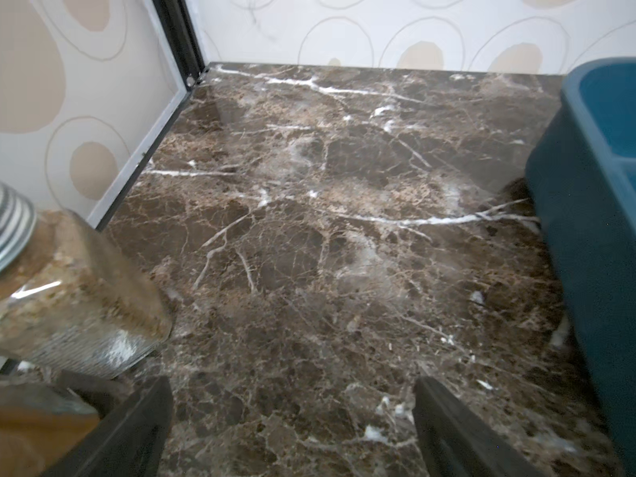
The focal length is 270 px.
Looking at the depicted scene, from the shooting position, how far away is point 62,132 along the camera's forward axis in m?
0.229

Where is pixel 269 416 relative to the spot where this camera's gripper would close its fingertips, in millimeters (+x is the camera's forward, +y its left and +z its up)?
(53, 18, -43)

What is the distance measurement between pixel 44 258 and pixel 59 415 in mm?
83

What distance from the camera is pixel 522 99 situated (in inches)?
11.89

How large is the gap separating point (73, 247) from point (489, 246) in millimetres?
250

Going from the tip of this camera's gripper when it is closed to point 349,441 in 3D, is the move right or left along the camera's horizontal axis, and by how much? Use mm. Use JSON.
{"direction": "right", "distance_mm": 26}

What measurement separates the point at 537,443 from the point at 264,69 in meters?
0.402

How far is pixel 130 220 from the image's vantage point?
215 millimetres

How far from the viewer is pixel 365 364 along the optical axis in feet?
0.537

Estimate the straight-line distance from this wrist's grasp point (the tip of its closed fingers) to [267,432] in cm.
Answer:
7.2

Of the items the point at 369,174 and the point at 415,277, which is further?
the point at 369,174

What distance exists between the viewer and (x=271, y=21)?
0.347 m

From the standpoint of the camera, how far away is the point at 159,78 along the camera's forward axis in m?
0.345

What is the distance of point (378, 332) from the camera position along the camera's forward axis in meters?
0.174

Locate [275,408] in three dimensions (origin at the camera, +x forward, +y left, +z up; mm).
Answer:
(150, 25, -90)

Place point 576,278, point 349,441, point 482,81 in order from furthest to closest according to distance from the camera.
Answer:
point 482,81 > point 576,278 > point 349,441

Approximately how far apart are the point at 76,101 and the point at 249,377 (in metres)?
0.295

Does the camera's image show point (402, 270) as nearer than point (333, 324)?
No

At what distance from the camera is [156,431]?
0.265ft

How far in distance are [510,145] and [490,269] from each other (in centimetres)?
13.3

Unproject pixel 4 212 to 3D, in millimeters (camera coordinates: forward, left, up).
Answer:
(79, 106, 8)

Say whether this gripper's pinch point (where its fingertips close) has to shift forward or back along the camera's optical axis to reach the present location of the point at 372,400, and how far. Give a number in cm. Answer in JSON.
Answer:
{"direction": "forward", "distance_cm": 6.0}

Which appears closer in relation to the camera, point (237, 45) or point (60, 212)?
point (60, 212)

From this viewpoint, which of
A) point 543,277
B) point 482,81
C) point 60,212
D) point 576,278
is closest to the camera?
point 60,212

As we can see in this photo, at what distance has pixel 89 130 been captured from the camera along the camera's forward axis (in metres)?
0.256

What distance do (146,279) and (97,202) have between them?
0.581 feet

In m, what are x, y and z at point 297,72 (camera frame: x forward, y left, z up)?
(0.336, 0.028, 0.197)
